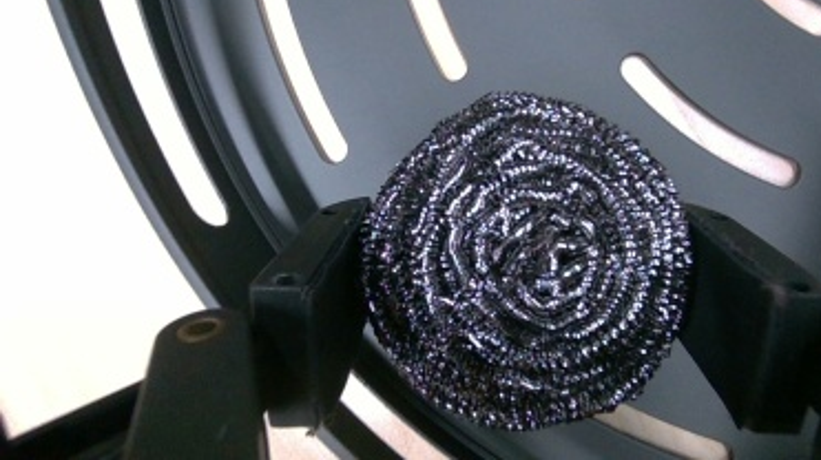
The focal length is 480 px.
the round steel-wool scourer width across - 0.050m.
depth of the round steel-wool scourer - 0.069m.
